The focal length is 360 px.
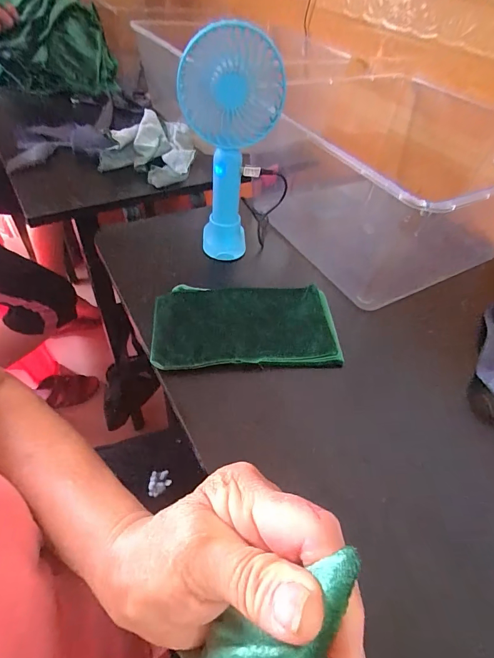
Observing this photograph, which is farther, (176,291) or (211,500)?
(176,291)

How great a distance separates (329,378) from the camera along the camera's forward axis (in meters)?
0.354

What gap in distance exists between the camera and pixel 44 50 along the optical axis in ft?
2.376

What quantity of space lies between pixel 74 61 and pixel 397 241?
742mm

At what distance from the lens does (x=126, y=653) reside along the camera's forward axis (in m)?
0.238

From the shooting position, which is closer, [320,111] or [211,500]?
[211,500]

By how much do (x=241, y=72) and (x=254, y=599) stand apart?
15.71 inches

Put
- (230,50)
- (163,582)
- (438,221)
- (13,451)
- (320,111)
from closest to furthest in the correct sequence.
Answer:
(163,582) → (13,451) → (230,50) → (438,221) → (320,111)

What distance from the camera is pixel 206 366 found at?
328 millimetres

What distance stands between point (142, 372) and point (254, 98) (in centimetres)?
74.2

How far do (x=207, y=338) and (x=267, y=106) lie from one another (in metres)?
0.241

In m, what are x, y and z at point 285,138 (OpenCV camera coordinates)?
(0.065, -0.322, 0.604)

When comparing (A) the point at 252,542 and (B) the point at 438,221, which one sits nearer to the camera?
(A) the point at 252,542

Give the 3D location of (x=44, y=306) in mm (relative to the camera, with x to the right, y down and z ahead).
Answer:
(-474, -52, 836)

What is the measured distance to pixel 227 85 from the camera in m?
0.349

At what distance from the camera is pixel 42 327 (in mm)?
859

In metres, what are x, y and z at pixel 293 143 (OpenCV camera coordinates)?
(0.079, -0.315, 0.609)

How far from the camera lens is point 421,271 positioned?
547mm

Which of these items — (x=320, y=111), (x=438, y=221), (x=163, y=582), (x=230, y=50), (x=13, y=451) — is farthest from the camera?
(x=320, y=111)

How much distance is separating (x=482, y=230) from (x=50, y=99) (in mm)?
894

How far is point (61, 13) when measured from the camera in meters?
0.717

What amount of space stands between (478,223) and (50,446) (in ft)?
1.783

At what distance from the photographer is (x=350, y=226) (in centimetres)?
52.9
